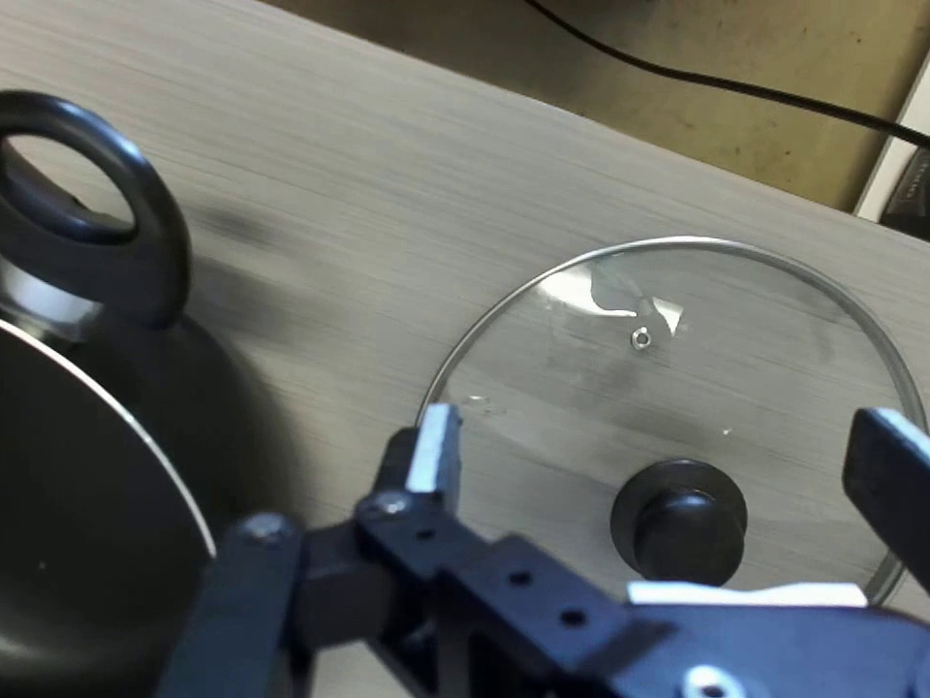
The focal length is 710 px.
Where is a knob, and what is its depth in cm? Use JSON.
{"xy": [685, 529], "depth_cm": 30.9}
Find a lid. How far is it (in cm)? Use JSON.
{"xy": [564, 379], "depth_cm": 33.5}
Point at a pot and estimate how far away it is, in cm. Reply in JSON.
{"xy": [42, 436], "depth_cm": 33.7}
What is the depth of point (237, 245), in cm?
32.4
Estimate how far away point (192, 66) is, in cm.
30.6
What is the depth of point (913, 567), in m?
0.14
